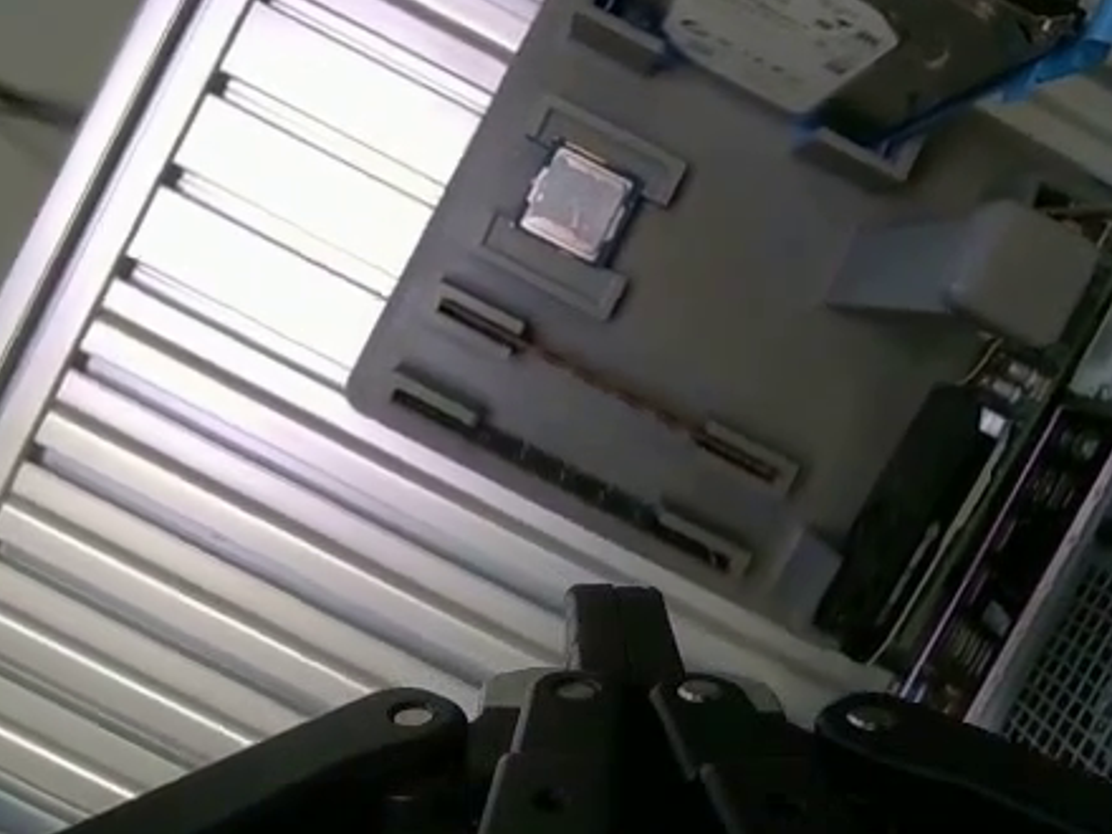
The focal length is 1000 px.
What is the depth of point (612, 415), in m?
0.373
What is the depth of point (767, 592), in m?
0.376
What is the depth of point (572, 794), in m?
0.087
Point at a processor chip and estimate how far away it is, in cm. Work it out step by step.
Pixel: (580, 203)
Edge pixels: (535, 182), (623, 226)
Size in pixels = √((623 - 535)² + (226 - 182)²) = 98 px
Actual size ≈ 3.5 cm
Depth = focal length × actual size / size in pixels = 1000 × 3.5 / 98 = 35.7 cm
